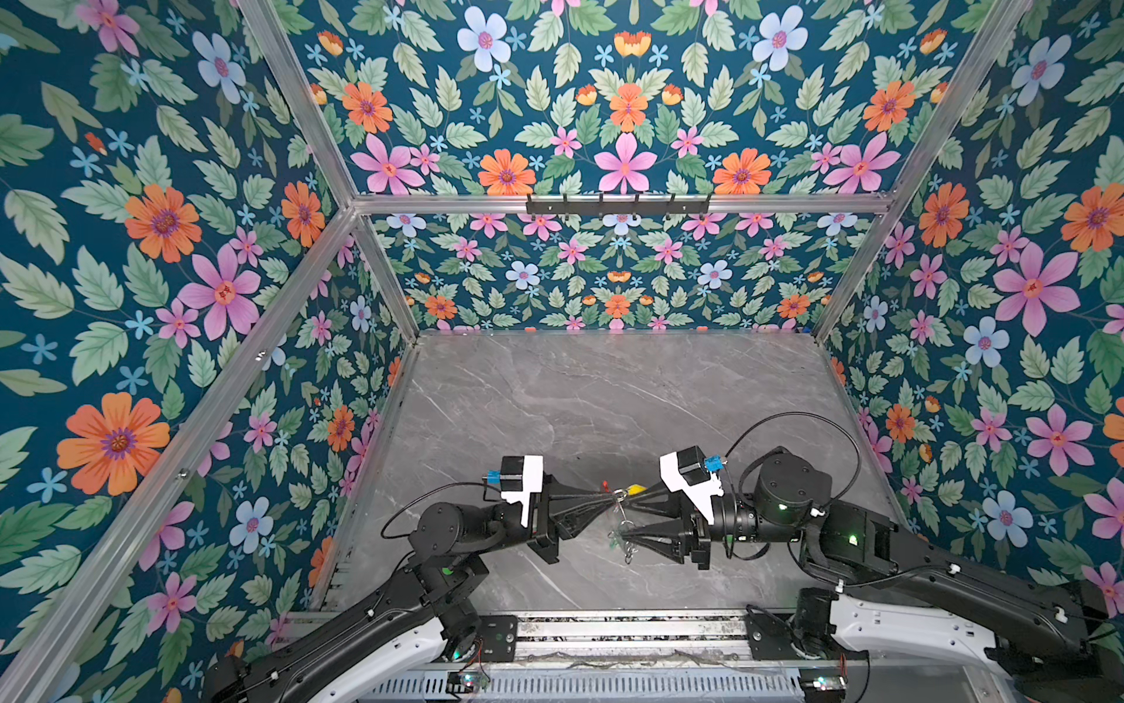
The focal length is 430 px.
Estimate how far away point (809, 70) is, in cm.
76.5
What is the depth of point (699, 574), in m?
0.827
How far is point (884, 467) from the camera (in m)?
1.015
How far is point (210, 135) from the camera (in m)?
0.629
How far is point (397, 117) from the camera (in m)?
0.823
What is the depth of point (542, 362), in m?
1.162
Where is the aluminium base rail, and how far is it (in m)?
(579, 641), 0.769 m
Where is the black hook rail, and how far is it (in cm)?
(602, 207), 94.5 cm
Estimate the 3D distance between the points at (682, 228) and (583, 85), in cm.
37.8
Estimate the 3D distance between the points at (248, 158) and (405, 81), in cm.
29.4
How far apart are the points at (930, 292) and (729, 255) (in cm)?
42.4
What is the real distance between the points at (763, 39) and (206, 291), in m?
0.977
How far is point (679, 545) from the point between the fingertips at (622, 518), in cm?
7.5
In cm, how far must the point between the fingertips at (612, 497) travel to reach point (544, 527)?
8.8
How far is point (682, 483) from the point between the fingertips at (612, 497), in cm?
10.1
